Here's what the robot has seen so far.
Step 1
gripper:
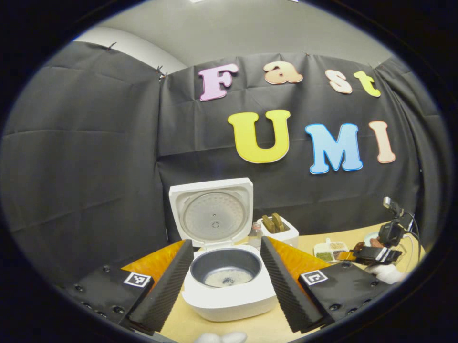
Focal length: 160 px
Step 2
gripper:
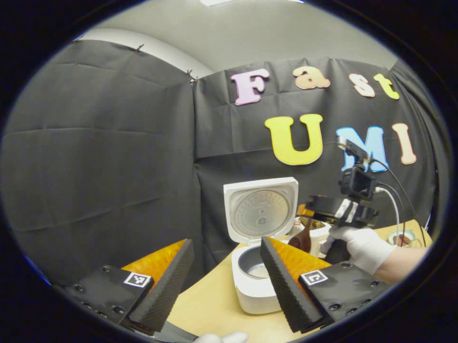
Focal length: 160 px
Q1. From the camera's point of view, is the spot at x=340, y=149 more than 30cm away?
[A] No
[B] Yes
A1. B

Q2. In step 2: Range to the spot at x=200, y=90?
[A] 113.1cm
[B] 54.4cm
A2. A

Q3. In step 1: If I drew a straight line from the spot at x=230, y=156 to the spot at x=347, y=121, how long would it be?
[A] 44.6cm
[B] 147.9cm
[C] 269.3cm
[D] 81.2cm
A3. D

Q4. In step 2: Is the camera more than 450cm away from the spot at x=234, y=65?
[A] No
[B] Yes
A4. A

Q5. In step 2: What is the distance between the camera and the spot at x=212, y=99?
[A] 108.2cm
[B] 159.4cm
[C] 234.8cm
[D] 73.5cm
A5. A

